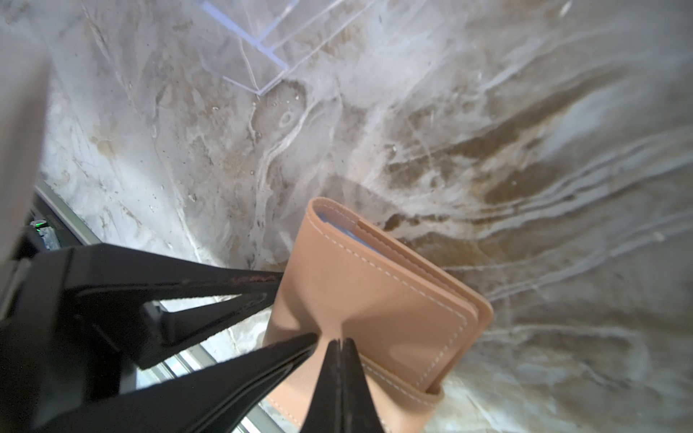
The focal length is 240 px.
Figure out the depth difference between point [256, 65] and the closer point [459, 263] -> 25 millimetres.
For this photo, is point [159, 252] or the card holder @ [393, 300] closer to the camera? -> The card holder @ [393, 300].
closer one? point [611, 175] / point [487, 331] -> Point [611, 175].
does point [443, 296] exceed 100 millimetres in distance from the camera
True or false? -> False.
